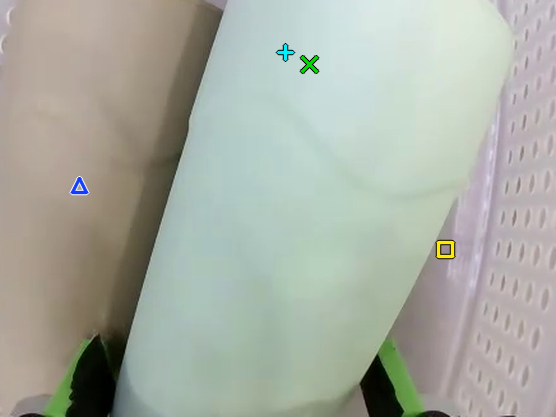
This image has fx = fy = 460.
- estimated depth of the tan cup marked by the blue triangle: 118 mm
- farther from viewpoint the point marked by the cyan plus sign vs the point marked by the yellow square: the point marked by the yellow square
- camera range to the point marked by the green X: 83 mm
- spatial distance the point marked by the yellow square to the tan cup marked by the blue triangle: 146 mm
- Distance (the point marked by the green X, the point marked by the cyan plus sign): 6 mm
